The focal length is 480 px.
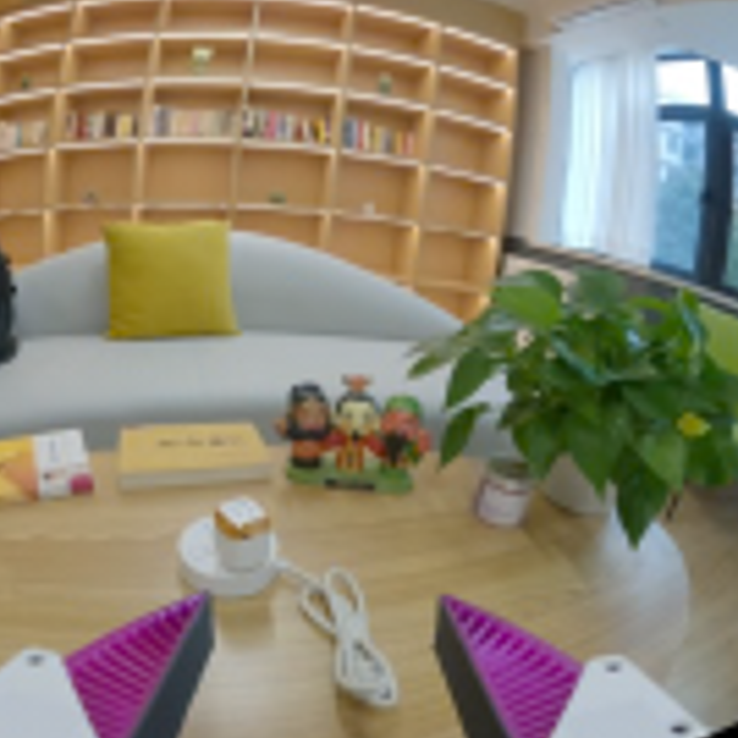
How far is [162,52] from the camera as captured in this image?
2.16 metres

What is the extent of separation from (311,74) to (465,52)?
106.6cm

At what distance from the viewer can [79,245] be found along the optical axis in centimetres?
241.5

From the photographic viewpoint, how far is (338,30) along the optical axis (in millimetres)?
2418

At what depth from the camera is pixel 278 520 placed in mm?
529

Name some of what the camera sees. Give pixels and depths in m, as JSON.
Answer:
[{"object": "white charger", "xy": [245, 553], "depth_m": 0.383}, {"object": "potted green plant", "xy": [586, 388], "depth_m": 0.489}, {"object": "flat box", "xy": [195, 448], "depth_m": 0.611}, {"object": "bookshelf", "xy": [239, 134], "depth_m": 2.416}, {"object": "wooden table", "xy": [46, 586], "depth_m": 0.346}, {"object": "white sofa", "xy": [129, 355], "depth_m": 1.140}]

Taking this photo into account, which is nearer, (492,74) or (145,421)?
(145,421)

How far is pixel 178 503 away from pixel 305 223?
2510 mm

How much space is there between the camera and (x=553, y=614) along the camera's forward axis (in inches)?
16.83

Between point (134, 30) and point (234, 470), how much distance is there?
2753 millimetres

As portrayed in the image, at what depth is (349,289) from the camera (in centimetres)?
158.3

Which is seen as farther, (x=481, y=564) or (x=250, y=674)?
(x=481, y=564)

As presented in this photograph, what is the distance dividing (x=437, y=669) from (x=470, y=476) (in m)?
0.37

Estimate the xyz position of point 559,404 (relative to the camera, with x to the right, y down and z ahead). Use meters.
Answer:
(0.235, 0.040, 0.562)

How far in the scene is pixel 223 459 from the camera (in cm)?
59.4

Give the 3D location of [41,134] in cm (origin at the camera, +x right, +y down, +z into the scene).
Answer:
(-188.2, -146.7, 209.6)

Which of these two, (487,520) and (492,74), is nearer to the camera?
(487,520)

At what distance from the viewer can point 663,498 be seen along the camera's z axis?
0.41m
